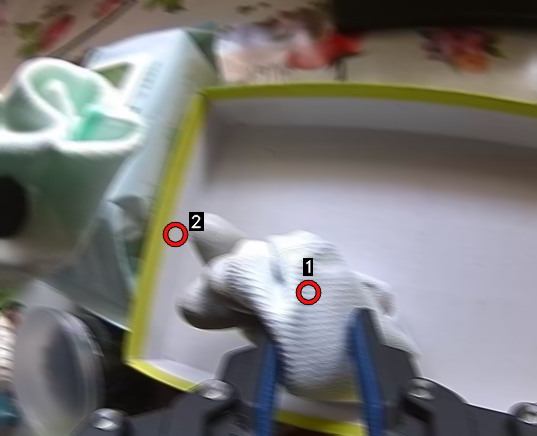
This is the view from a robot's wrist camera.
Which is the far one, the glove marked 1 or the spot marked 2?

the spot marked 2

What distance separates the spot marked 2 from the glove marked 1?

96 mm

